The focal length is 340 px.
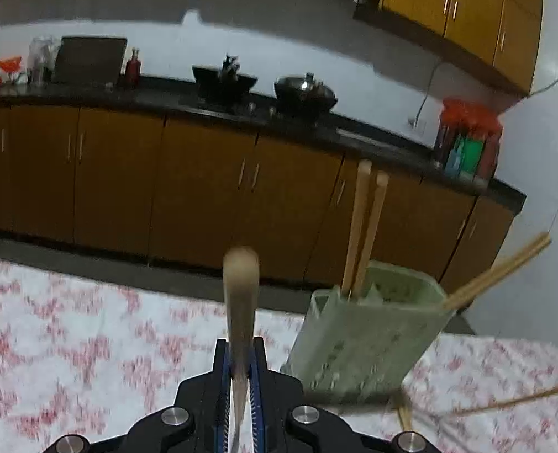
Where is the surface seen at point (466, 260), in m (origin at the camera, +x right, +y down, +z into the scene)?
(1.091, 0.168, 1.761)

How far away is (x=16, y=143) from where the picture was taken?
118.5 centimetres

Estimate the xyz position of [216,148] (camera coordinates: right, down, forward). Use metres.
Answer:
(-0.251, -0.325, 1.361)

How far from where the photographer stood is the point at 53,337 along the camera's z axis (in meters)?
0.289

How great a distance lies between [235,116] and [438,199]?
1.055 meters

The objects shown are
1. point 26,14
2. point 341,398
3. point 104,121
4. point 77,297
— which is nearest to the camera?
point 341,398

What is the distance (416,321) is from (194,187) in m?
1.255

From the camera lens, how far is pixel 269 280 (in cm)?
167.7

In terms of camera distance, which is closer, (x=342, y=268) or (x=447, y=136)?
(x=342, y=268)

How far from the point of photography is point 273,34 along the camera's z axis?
1.700 metres

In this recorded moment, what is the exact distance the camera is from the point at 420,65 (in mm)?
1857

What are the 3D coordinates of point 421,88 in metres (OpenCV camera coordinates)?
(0.919, -0.888, 1.914)

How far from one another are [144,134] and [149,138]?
29 mm

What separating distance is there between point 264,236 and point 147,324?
1.204 m

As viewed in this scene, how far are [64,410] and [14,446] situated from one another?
6.2cm

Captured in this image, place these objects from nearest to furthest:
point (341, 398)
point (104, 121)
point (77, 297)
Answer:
point (341, 398) < point (77, 297) < point (104, 121)

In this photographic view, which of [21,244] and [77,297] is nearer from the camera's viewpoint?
[77,297]

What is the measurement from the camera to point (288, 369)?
0.340 meters

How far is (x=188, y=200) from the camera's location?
1435mm

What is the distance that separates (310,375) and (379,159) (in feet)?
4.339

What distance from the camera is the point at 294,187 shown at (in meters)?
1.479

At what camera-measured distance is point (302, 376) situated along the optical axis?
0.305 metres
